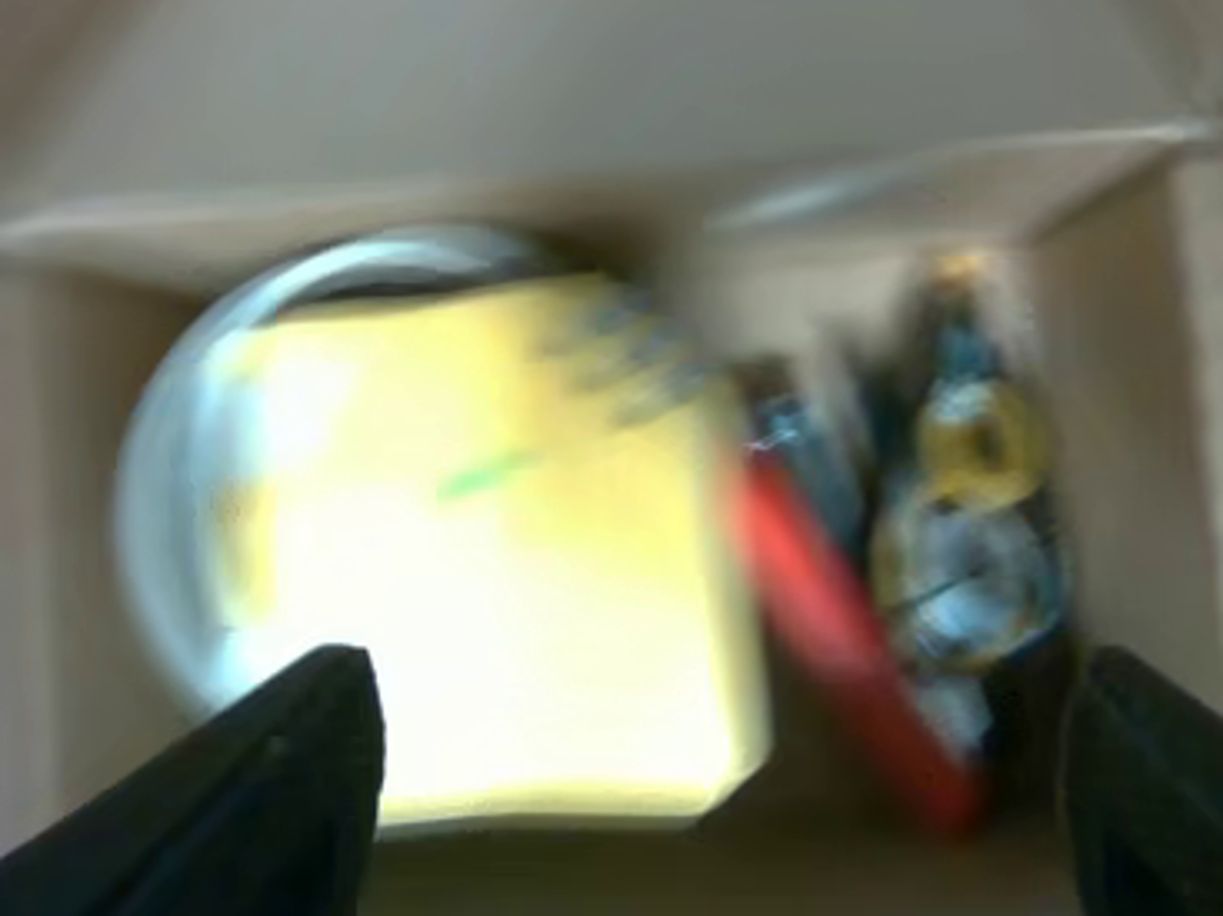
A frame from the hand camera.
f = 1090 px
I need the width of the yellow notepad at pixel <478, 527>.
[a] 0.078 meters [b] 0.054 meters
a
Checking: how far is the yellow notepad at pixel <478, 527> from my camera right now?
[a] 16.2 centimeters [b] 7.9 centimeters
a
